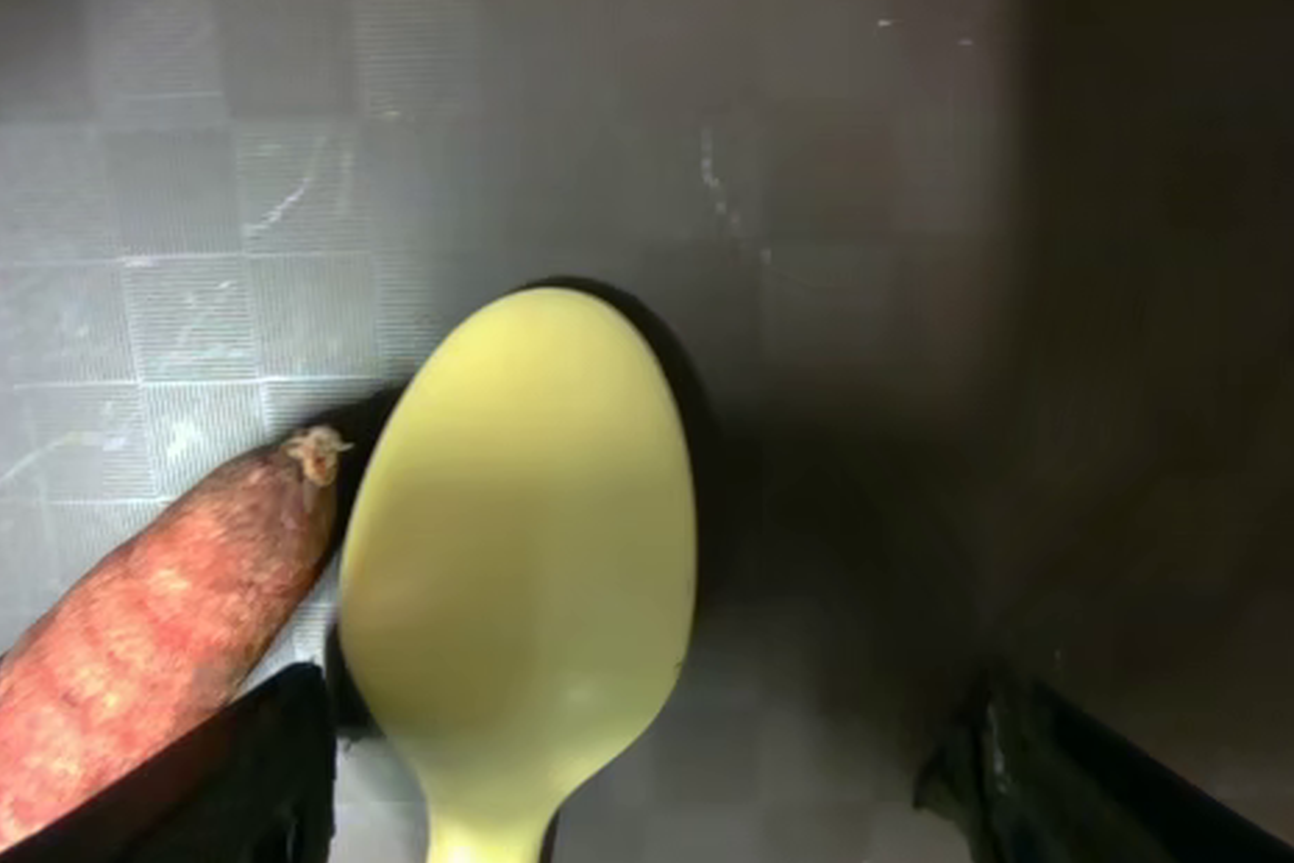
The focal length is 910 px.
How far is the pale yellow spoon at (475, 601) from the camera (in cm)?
8.3
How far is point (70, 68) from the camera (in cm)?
8.4
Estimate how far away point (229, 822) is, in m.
0.071
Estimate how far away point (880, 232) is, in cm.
8.7
